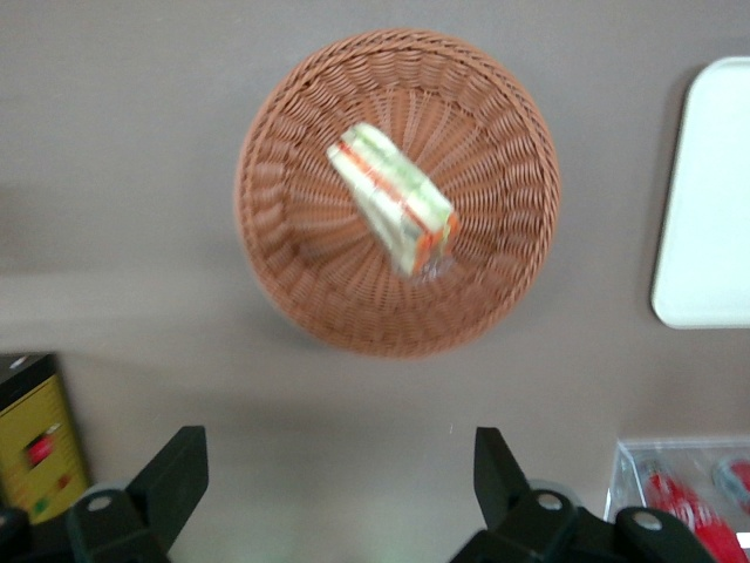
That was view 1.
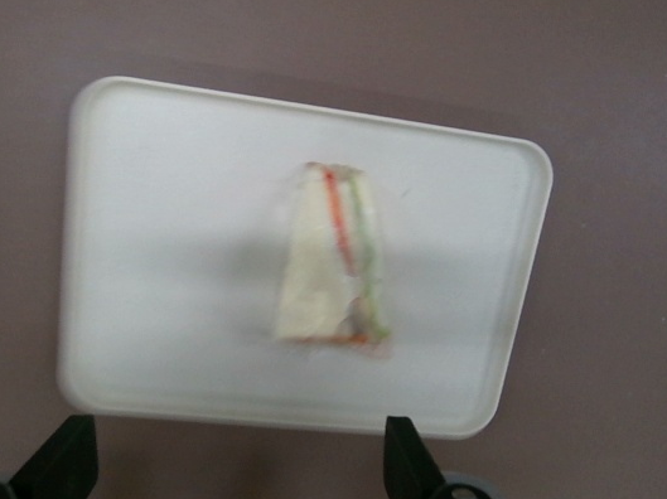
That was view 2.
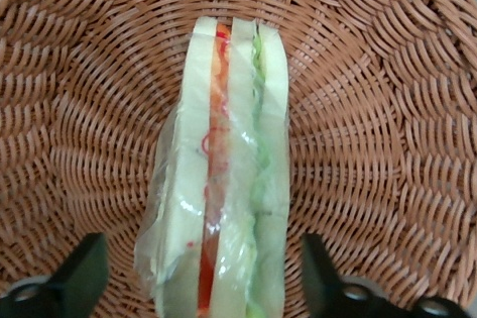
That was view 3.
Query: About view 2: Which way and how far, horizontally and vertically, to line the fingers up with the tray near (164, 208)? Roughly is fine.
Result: Left by 8 cm, then up by 6 cm.
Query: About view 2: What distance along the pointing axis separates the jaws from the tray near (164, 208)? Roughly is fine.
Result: 23 cm.
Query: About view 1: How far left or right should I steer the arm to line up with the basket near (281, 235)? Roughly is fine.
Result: Left by 8 cm.
